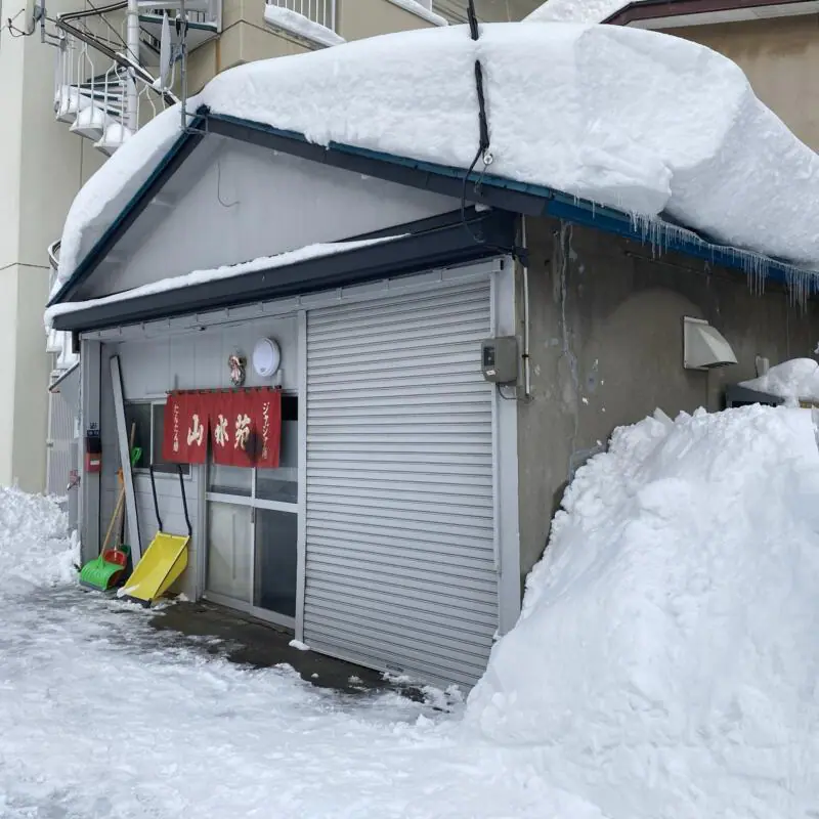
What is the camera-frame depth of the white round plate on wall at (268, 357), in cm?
748.0
